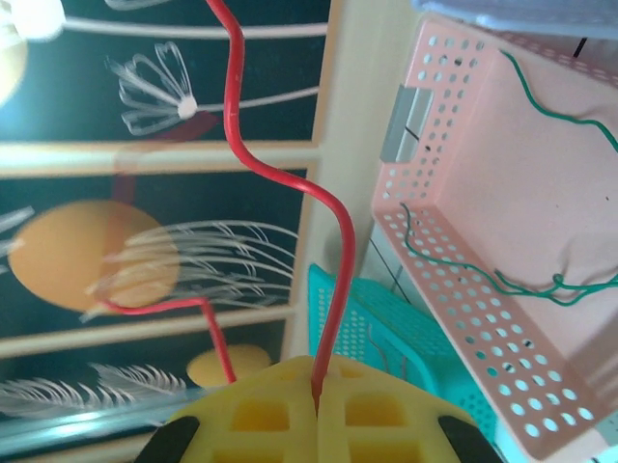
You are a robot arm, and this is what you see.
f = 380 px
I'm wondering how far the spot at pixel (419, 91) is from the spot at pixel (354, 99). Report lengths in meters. It comes to 0.169m.
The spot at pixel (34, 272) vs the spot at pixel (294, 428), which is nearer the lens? Should be the spot at pixel (294, 428).
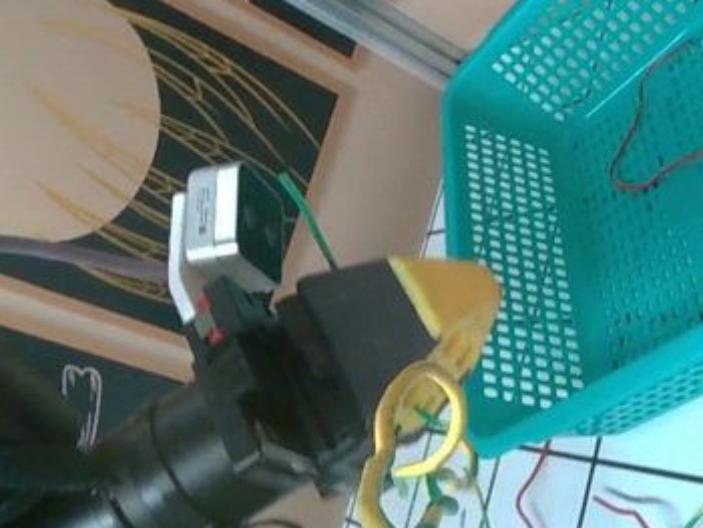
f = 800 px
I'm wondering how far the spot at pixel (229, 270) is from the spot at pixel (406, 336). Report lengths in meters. It comes to 0.080m.
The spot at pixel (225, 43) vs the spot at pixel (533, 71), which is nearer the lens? Should be the spot at pixel (533, 71).
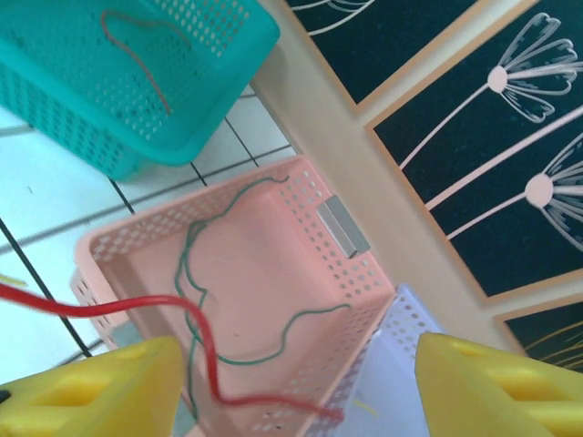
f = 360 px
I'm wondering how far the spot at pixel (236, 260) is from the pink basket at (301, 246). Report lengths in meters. It comes to 0.108m.
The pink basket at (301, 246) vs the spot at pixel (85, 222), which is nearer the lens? Should be the spot at pixel (85, 222).
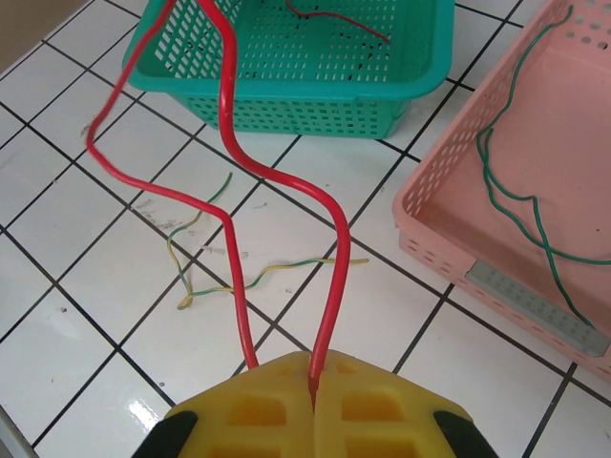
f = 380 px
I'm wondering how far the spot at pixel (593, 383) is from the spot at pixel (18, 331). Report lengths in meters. It comes to 0.481m.
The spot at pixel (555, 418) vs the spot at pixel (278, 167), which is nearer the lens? Should be the spot at pixel (555, 418).
